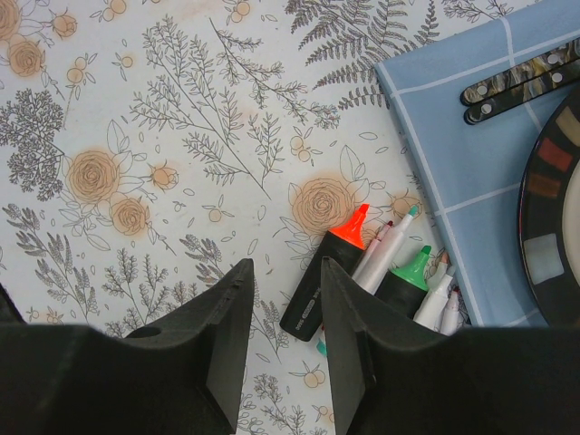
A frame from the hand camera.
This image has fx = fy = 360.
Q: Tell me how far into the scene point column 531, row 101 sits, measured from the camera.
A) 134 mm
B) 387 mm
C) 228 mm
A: C
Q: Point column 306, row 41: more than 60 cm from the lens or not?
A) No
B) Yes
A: A
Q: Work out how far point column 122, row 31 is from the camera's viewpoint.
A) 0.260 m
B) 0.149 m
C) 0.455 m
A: A
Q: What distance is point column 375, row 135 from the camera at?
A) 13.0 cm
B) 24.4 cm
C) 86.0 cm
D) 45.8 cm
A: B
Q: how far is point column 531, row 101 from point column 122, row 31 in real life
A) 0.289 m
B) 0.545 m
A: A
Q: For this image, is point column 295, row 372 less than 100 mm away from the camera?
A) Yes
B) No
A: B
